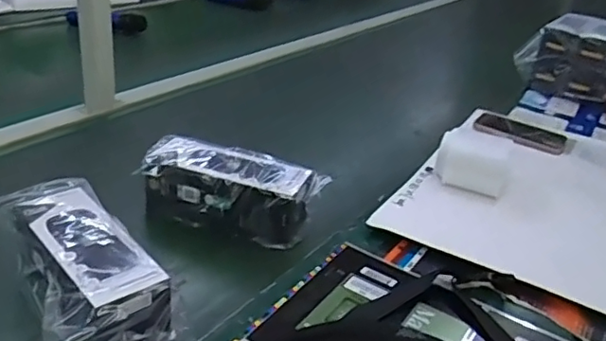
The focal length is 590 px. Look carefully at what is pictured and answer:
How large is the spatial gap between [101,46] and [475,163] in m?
0.643

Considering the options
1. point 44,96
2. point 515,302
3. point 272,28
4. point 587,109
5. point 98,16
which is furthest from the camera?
point 272,28

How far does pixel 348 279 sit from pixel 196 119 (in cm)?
61.7

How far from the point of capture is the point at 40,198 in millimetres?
629

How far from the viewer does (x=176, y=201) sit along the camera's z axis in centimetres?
76.1

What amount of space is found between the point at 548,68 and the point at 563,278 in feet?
1.880

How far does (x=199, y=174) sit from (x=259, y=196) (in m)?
0.079

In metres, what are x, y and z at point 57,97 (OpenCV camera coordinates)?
(-0.665, -0.199, 1.596)

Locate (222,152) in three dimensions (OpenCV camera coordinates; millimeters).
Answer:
(-107, -24, 781)

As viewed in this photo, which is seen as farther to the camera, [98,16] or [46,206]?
[98,16]

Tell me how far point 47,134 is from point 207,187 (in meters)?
0.419

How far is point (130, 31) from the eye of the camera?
1520 millimetres

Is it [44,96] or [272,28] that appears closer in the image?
[44,96]

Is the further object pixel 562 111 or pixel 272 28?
pixel 272 28

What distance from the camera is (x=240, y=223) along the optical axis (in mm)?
736

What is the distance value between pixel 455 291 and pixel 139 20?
1.168 m

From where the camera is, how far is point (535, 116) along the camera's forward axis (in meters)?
1.225

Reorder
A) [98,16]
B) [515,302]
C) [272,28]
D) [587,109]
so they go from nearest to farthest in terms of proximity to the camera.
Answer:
[515,302] < [98,16] < [587,109] < [272,28]

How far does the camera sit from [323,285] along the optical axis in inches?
26.02

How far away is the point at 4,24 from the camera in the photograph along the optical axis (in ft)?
5.001

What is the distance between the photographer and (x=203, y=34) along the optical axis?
2.035 metres

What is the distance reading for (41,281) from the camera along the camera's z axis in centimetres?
55.0

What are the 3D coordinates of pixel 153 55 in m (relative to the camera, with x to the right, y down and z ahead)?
(-0.507, -0.391, 2.006)
